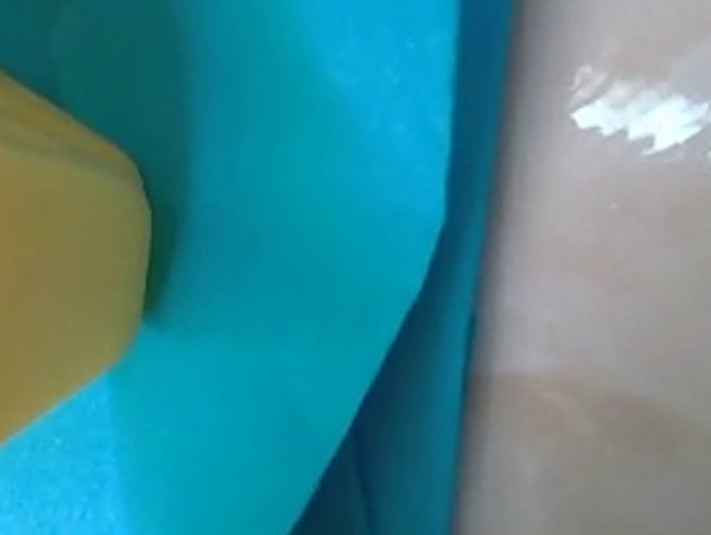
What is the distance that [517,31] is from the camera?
0.257 ft

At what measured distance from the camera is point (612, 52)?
75 mm

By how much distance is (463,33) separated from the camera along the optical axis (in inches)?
3.09

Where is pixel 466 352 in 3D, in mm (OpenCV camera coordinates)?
(8, 6, 80)

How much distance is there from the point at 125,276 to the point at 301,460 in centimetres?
2.2

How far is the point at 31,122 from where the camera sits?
0.08m

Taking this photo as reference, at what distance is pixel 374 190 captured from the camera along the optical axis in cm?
8.2

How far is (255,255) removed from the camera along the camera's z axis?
3.48 inches

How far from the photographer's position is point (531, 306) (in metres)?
0.08

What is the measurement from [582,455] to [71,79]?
2.25 inches

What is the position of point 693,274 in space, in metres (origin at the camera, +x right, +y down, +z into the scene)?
(0.021, 0.001, 0.073)

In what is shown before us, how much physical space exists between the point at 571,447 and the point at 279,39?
0.04m

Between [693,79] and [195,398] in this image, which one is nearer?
[693,79]

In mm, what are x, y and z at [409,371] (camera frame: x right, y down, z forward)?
(4, 8, 83)

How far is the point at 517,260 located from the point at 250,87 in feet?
0.08

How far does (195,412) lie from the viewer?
0.306 feet

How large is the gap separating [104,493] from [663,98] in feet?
0.20

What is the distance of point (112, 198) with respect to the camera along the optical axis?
0.281 feet
